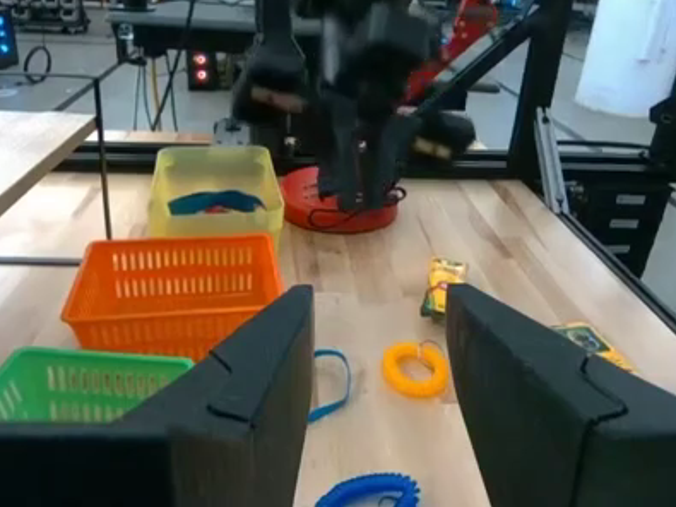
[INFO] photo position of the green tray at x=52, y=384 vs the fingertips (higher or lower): lower
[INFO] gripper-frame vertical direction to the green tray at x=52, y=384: down
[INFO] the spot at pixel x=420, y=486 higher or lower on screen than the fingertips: lower
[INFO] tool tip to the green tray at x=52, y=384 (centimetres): 30.8
